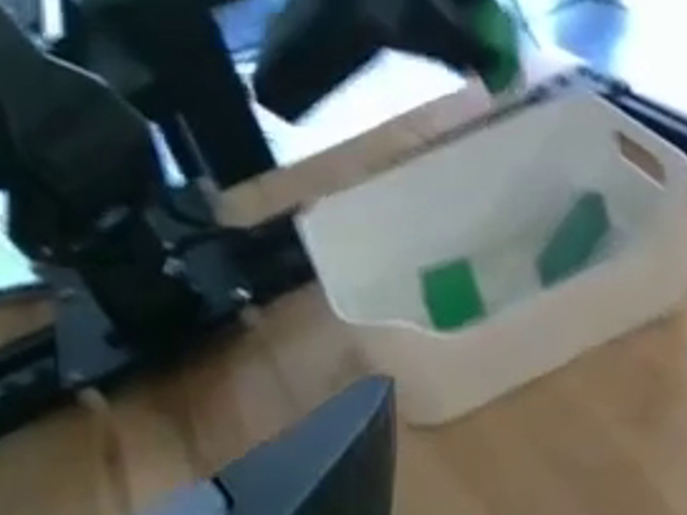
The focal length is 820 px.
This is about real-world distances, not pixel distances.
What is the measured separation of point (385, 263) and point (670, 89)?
2.17 m

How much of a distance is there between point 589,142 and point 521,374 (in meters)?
0.17

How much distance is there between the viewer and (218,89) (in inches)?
33.01

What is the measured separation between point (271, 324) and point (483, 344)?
7.69 inches

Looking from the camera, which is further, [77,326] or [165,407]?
[77,326]

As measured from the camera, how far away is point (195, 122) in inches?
33.03

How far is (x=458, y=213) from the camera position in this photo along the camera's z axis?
511 millimetres

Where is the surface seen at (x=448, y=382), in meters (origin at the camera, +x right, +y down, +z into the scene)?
(0.054, 0.063, 0.410)

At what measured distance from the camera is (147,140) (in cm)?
50.7

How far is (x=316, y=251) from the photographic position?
464 mm

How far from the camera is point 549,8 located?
3213 millimetres

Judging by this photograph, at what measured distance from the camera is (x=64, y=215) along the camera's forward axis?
19.29 inches

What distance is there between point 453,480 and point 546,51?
0.48 meters

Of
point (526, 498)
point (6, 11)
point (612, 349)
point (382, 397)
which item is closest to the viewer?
point (382, 397)

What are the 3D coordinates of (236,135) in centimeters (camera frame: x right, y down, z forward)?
(-10.1, -12.1, 84.6)

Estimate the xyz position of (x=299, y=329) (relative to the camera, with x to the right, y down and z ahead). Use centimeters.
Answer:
(-2.6, 4.6, 54.1)

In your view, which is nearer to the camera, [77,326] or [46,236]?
[46,236]

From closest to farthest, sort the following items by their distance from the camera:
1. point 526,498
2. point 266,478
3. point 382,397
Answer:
point 266,478 → point 382,397 → point 526,498

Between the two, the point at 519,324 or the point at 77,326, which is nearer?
the point at 519,324

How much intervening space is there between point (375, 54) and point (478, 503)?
0.21 m

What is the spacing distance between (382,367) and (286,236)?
0.22 metres

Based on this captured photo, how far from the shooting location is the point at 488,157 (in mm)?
503

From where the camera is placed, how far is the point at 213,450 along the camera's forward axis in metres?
0.48
